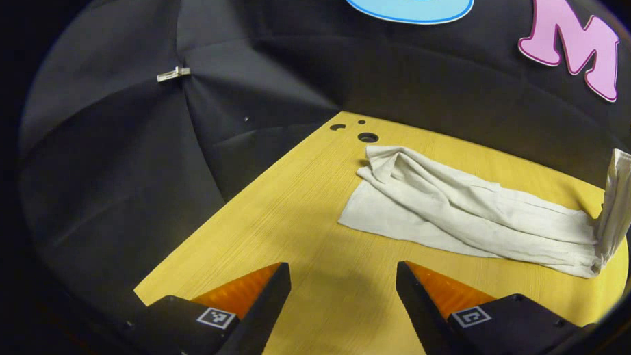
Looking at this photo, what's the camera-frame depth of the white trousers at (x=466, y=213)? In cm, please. 31.4 cm, roughly.
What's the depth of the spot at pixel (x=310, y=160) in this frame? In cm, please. I'd say 48.4 cm.
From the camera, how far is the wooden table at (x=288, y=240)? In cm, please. I'd estimate 32.3 cm.
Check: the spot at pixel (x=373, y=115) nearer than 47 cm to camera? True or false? false
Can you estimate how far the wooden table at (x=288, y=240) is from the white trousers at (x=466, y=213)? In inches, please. Approximately 12.1 in.
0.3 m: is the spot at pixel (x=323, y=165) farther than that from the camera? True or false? true
